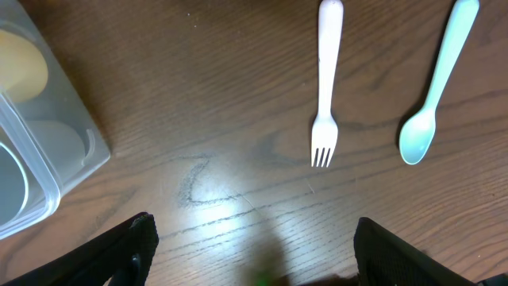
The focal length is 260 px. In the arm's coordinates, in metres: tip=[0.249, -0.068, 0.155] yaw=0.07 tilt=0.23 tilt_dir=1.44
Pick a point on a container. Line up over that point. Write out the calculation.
Container: pixel (53, 148)
Going straight down, the gripper lands at: (244, 143)
Gap right in the picture: about -0.142 m
Gap up in the picture: about 0.011 m
Picture right, in the arm's axes = (cos(yaw), sin(yaw)) = (cos(0.07), sin(0.07)) = (0.998, 0.070)
Picture up, in the arm's axes = (-sin(yaw), cos(yaw)) = (-0.070, 0.998)
Move = gap right * picture right + gap up * picture up = -0.142 * (0.998, 0.070) + 0.011 * (-0.070, 0.998) = (-0.142, 0.001) m
Target = tip + move = (0.249, -0.068) + (-0.142, 0.001) = (0.107, -0.067) m
Distance to move = sqrt((-0.142)^2 + 0.001^2) = 0.142 m
Lined up before the move (within 0.02 m)? 0.142 >= 0.02, so no
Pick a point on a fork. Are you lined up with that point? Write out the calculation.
Fork: pixel (325, 129)
Going straight down, the gripper lands at: (244, 143)
Gap right in the picture: about 0.078 m
Gap up in the picture: about 0.016 m
Picture right, in the arm's axes = (cos(yaw), sin(yaw)) = (cos(0.07), sin(0.07)) = (0.998, 0.070)
Picture up, in the arm's axes = (-sin(yaw), cos(yaw)) = (-0.070, 0.998)
Move = gap right * picture right + gap up * picture up = 0.078 * (0.998, 0.070) + 0.016 * (-0.070, 0.998) = (0.077, 0.021) m
Target = tip + move = (0.249, -0.068) + (0.077, 0.021) = (0.326, -0.047) m
Distance to move = sqrt(0.077^2 + 0.021^2) = 0.080 m
Lined up (within 0.02 m)? 0.080 >= 0.02, so no
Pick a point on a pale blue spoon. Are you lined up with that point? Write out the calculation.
Pale blue spoon: pixel (418, 128)
Going straight down, the gripper lands at: (244, 143)
Gap right in the picture: about 0.171 m
Gap up in the picture: about 0.017 m
Picture right, in the arm's axes = (cos(yaw), sin(yaw)) = (cos(0.07), sin(0.07)) = (0.998, 0.070)
Picture up, in the arm's axes = (-sin(yaw), cos(yaw)) = (-0.070, 0.998)
Move = gap right * picture right + gap up * picture up = 0.171 * (0.998, 0.070) + 0.017 * (-0.070, 0.998) = (0.169, 0.029) m
Target = tip + move = (0.249, -0.068) + (0.169, 0.029) = (0.418, -0.039) m
Distance to move = sqrt(0.169^2 + 0.029^2) = 0.171 m
Lined up (within 0.02 m)? 0.171 >= 0.02, so no
